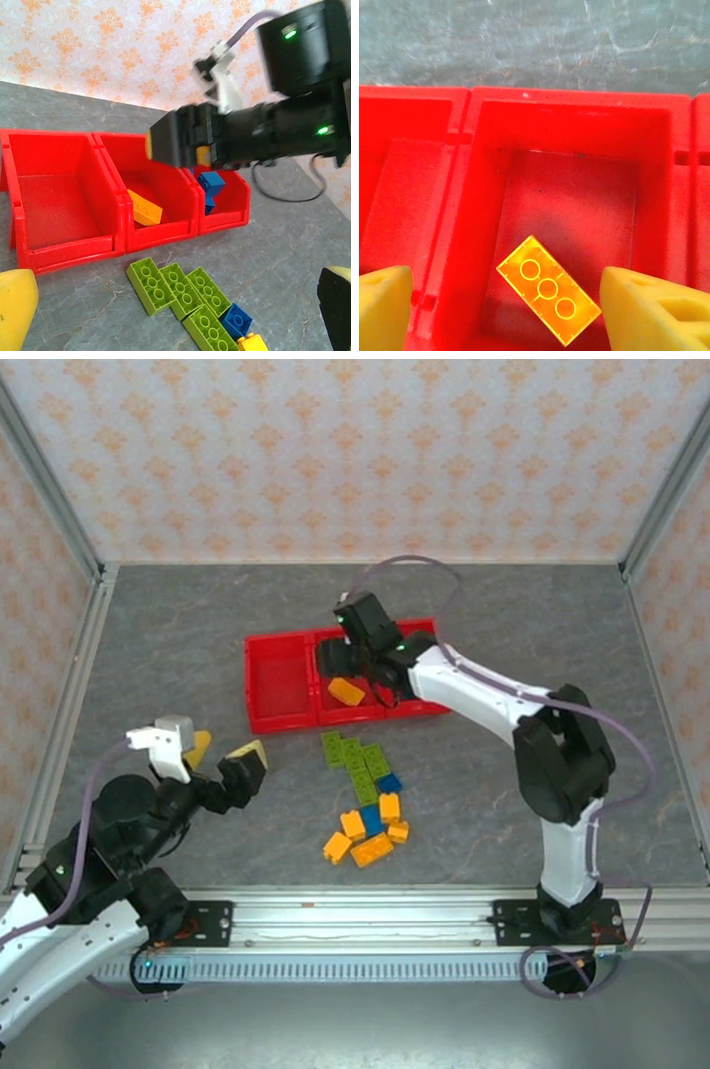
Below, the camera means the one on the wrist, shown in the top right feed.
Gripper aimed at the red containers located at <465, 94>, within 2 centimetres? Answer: no
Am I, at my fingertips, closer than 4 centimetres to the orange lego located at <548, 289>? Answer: no
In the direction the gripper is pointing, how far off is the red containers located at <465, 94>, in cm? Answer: It's 11 centimetres.
